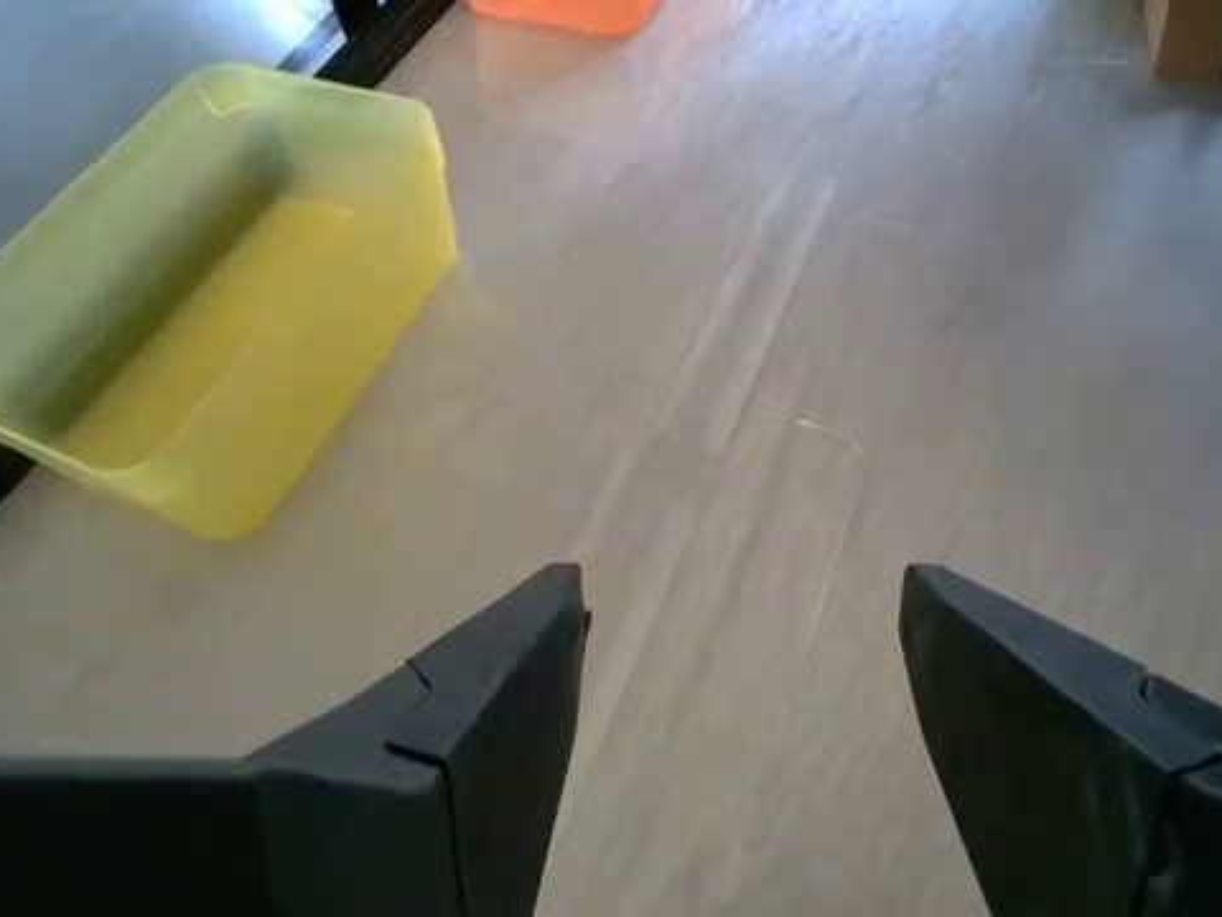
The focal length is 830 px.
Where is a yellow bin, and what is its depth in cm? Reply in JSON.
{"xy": [161, 345], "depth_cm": 36.0}
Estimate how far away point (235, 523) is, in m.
0.30
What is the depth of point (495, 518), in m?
0.30
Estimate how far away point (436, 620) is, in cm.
28.4
